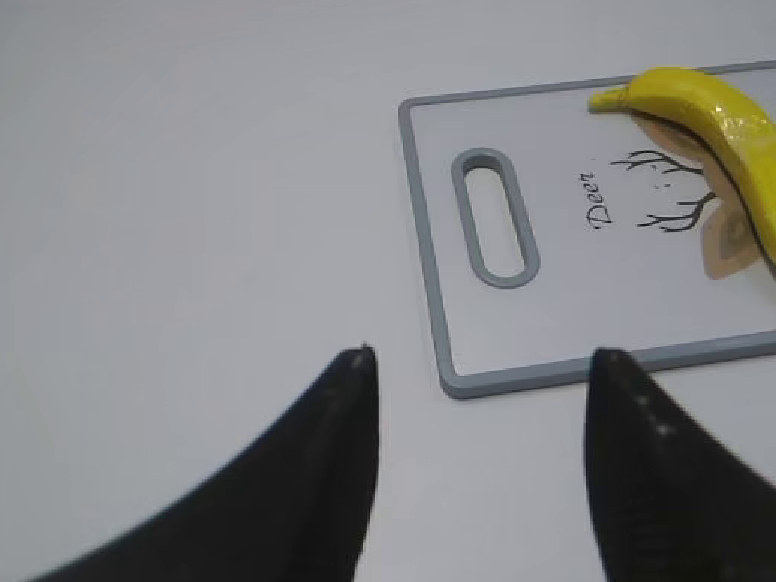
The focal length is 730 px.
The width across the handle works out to 3.8 cm.
